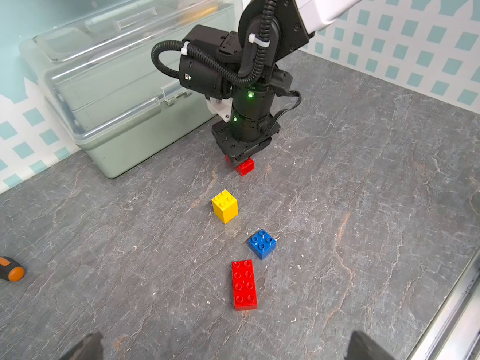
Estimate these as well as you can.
(1) Is the yellow square brick @ (226, 208) on the gripper's line, within 0.05 m?
Options: No | Yes
Solution: No
(2) what sideways move puts the gripper in line with the blue square lego brick @ (262, 243)?
Options: left by 0.062 m | right by 0.062 m
Solution: right by 0.062 m
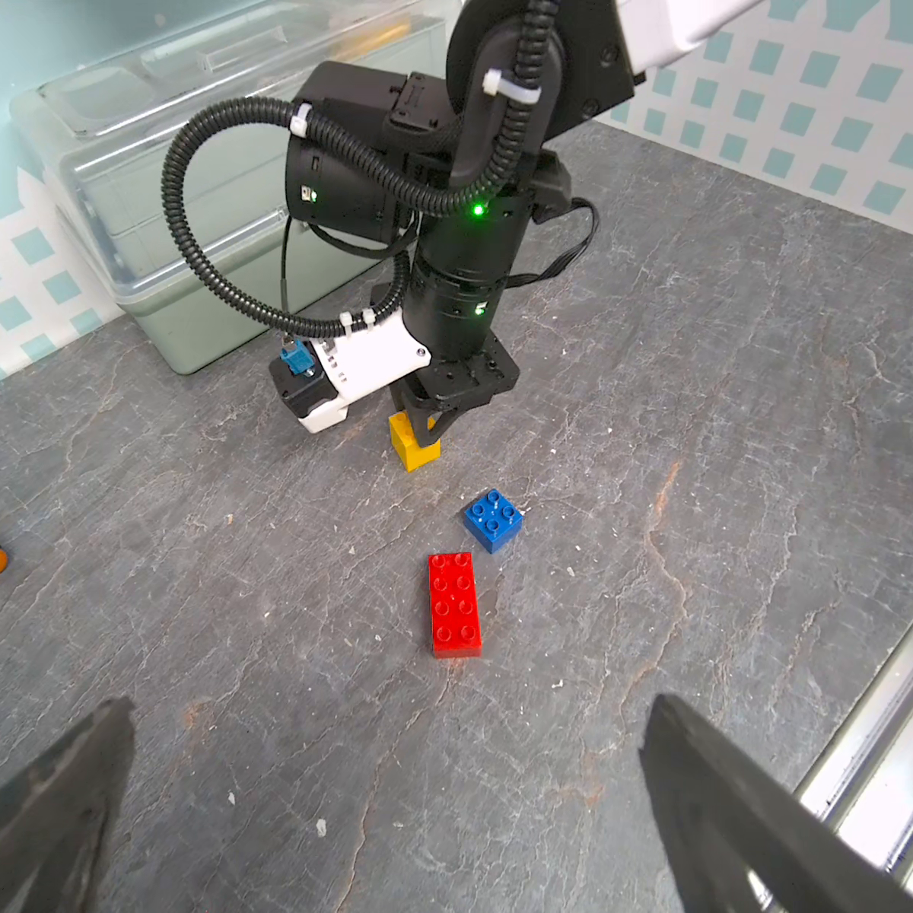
(3) what sideways move puts the gripper in line with the blue square lego brick @ (493, 518)?
Options: right by 0.081 m | left by 0.081 m
Solution: right by 0.081 m
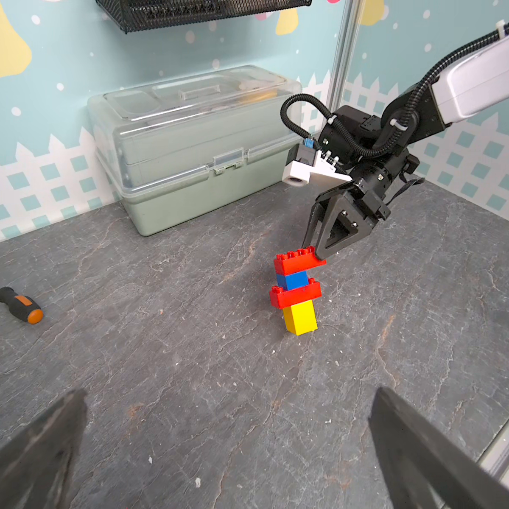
(4) what sideways move puts the gripper in line with the blue square lego brick @ (292, 281)?
Options: left by 0.089 m | right by 0.089 m
Solution: right by 0.089 m
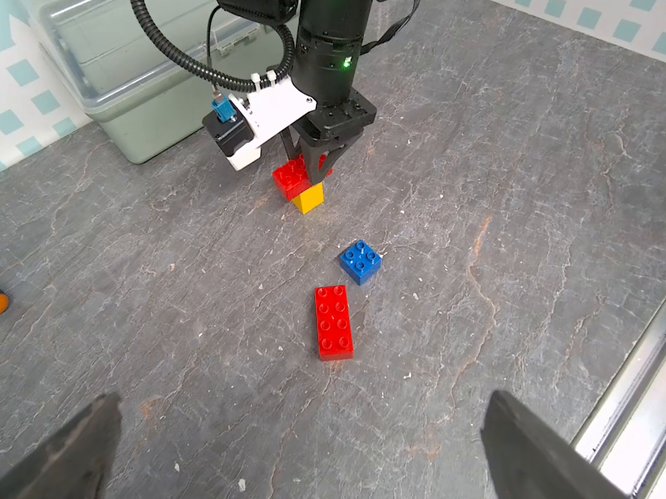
(5) what sideways move puts the gripper in line with the blue square lego brick @ (362, 263)?
Options: right by 0.066 m | left by 0.066 m
Solution: right by 0.066 m
